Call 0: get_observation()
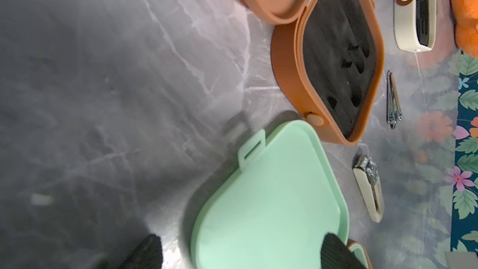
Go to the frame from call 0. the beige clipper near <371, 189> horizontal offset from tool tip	Right 4.8 inches
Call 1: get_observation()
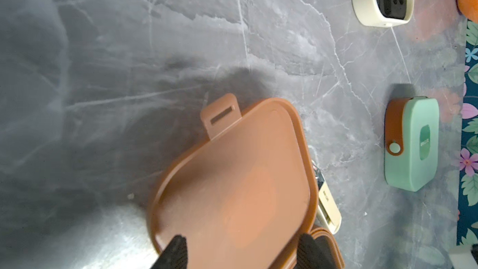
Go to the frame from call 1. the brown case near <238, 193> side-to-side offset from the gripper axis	Left 0.2 inches
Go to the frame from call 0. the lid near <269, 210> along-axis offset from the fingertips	1.6 inches
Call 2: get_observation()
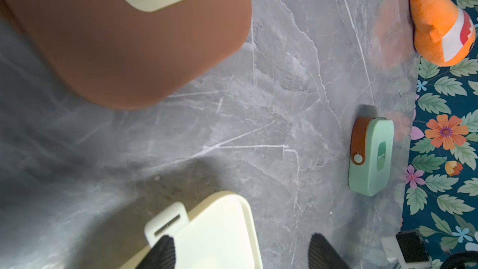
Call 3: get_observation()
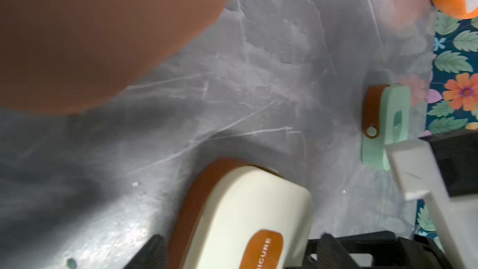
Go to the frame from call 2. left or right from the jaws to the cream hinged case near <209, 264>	Left
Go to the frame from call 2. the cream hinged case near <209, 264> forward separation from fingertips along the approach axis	1.3 inches
